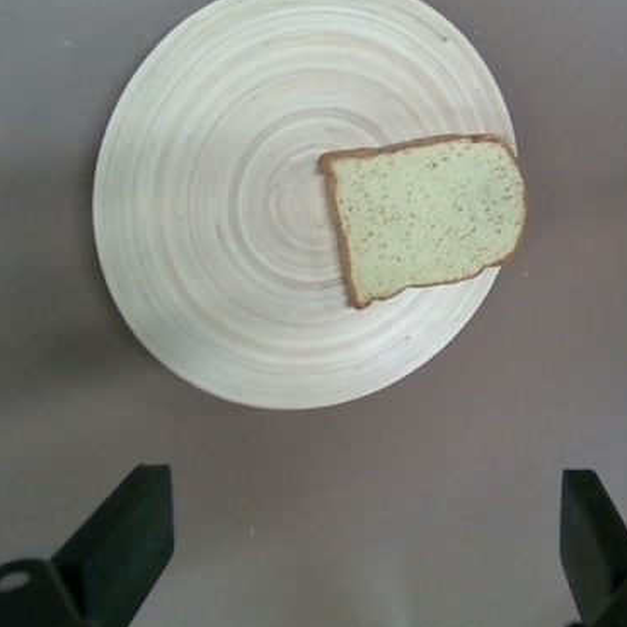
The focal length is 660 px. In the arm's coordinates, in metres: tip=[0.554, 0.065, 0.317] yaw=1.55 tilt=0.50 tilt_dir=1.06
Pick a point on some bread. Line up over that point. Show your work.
Bread: at (425, 218)
Where the gripper would land: (190, 202)
Error right in the picture ≈ 0.158 m
Error up in the picture ≈ -0.030 m
Picture right, in the arm's axes = (cos(yaw), sin(yaw)) = (cos(1.55), sin(1.55)) = (0.021, 1.000)
Picture up, in the arm's axes = (-sin(yaw), cos(yaw)) = (-1.000, 0.021)
Move = error right × picture right + error up × picture up = 0.158 × (0.021, 1.000) + (-0.030) × (-1.000, 0.021) = (0.033, 0.157) m
New position = tip + move = (0.554, 0.065) + (0.033, 0.157) = (0.587, 0.222) m
Length of the move = √(0.033² + 0.157²) = 0.160 m
Lined up to begin with (within 0.02 m)? 0.160 ≥ 0.02, so no
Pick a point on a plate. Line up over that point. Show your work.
Plate: at (227, 208)
Where the gripper would land: (190, 202)
Error right in the picture ≈ 0.024 m
Error up in the picture ≈ -0.009 m
Picture right, in the arm's axes = (cos(yaw), sin(yaw)) = (cos(1.55), sin(1.55)) = (0.021, 1.000)
Picture up, in the arm's axes = (-sin(yaw), cos(yaw)) = (-1.000, 0.021)
Move = error right × picture right + error up × picture up = 0.024 × (0.021, 1.000) + (-0.009) × (-1.000, 0.021) = (0.010, 0.024) m
New position = tip + move = (0.554, 0.065) + (0.010, 0.024) = (0.564, 0.089) m
Length of the move = √(0.010² + 0.024²) = 0.026 m
Lined up to begin with (within 0.02 m)? 0.026 ≥ 0.02, so no
